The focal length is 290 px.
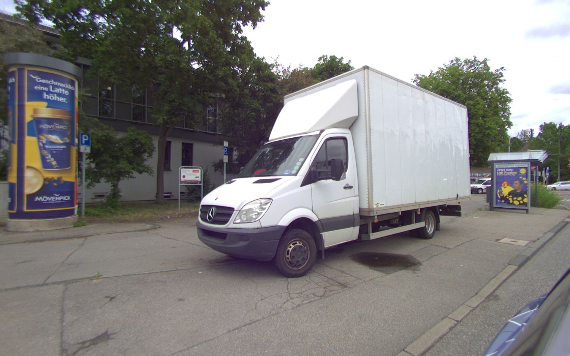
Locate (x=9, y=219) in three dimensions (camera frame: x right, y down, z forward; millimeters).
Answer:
(-6602, 1042, 7167)

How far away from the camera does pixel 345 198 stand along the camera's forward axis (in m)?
4.98

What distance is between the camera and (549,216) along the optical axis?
11.6m

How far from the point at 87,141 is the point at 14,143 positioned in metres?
3.22

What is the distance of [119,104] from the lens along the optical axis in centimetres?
1593

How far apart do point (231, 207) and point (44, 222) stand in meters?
5.94

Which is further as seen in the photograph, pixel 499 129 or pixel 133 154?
pixel 499 129

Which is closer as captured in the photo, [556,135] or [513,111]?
[513,111]

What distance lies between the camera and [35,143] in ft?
23.6

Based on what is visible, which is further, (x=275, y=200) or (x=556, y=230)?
(x=556, y=230)

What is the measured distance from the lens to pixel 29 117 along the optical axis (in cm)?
714

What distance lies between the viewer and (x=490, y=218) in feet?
35.0

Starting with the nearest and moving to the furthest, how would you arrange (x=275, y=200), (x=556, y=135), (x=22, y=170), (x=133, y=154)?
(x=275, y=200) → (x=22, y=170) → (x=133, y=154) → (x=556, y=135)

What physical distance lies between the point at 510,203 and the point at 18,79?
18.3m

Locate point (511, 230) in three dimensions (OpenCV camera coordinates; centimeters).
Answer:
(644, 152, 825)

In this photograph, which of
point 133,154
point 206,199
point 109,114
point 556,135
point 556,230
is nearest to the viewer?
point 206,199

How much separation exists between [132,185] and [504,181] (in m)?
18.9

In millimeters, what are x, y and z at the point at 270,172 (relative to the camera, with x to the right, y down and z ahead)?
(-170, -26, 4656)

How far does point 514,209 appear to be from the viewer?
14.0 meters

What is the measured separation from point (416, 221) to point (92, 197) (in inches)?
601

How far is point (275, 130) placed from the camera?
19.6 ft

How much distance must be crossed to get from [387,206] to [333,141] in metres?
1.55

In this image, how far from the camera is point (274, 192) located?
4.11 metres
